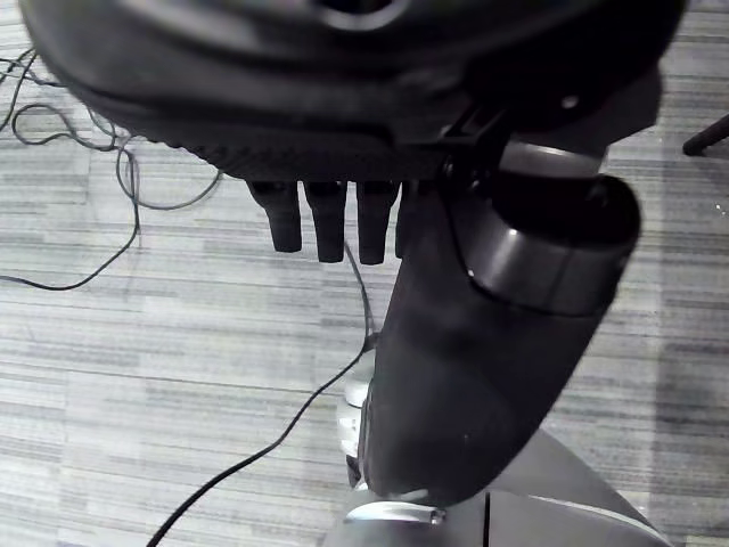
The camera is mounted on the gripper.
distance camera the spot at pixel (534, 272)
5.2 centimetres.
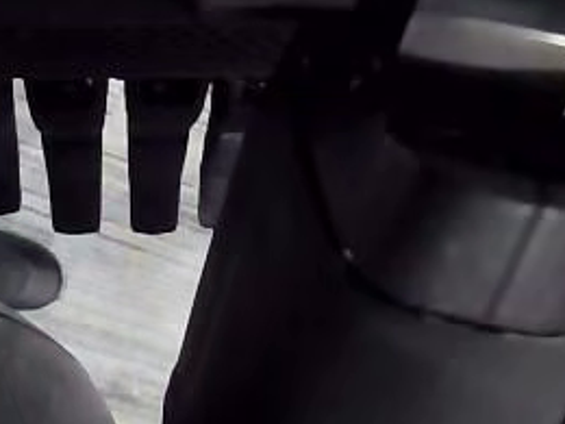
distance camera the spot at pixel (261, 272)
6.5 centimetres.
